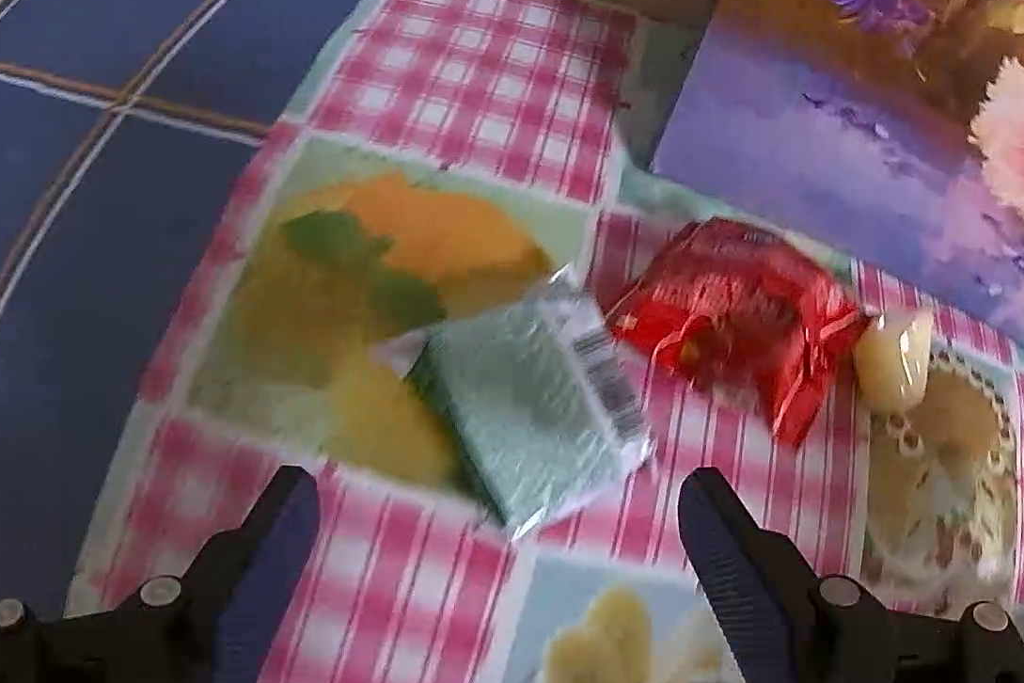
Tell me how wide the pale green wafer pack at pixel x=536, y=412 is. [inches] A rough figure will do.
2 in
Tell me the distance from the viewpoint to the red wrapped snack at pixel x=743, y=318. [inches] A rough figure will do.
6 in
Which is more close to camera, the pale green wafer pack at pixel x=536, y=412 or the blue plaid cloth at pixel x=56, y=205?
the pale green wafer pack
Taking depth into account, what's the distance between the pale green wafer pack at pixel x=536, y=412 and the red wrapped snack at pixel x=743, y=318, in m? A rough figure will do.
0.07 m
